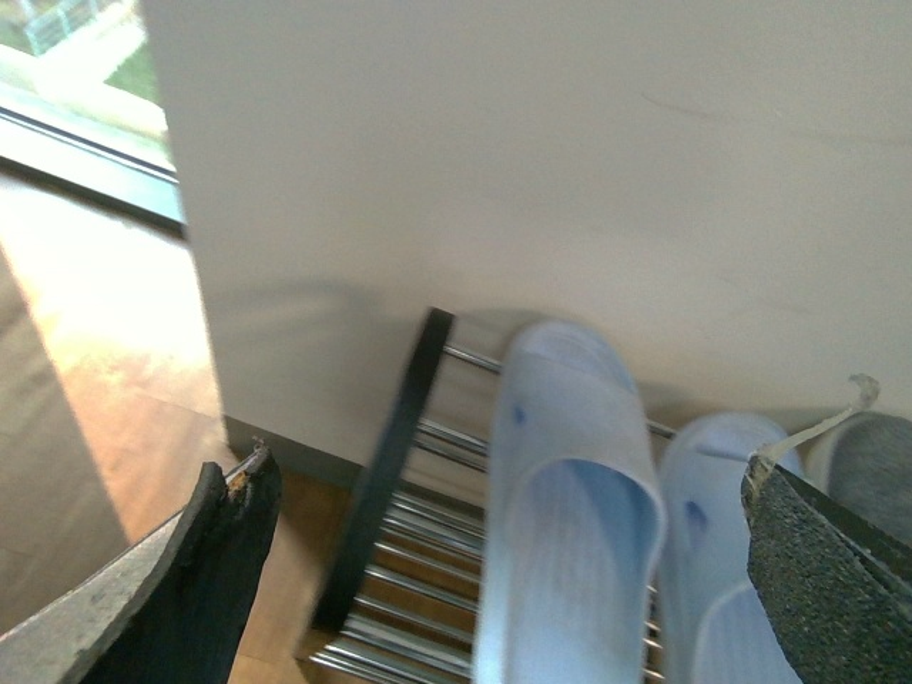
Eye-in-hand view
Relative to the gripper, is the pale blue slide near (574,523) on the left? no
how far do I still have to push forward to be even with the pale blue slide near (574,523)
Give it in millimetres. 144 millimetres
